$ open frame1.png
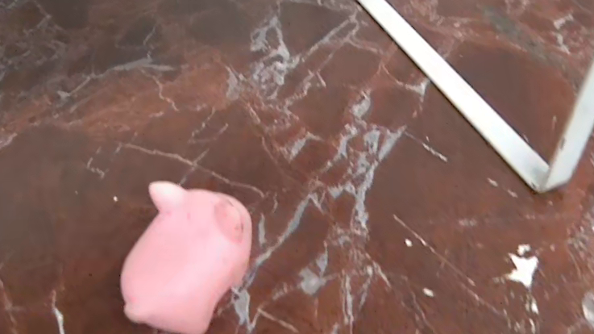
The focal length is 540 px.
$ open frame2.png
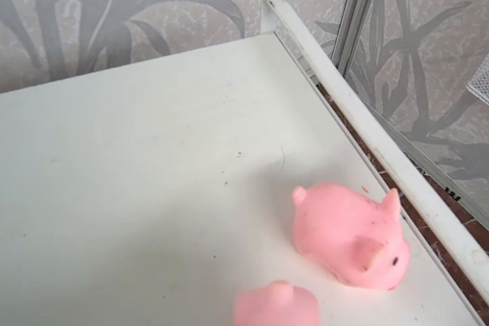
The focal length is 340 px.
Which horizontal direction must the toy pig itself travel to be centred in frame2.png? left
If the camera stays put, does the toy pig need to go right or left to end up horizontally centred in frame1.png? right
